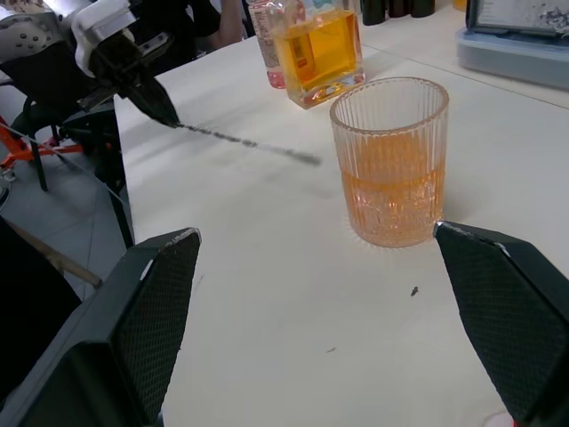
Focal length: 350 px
Input: Which is nearer to the camera, would you say: point (348, 277) or point (329, 206)?
Output: point (348, 277)
Input: Would you say point (124, 83) lies more than 43 centimetres from where the camera is?
Output: no
Input: Calculate the distance from point (348, 277) to point (172, 331). Give it in cm. Leave out the unit.
Output: 17.3
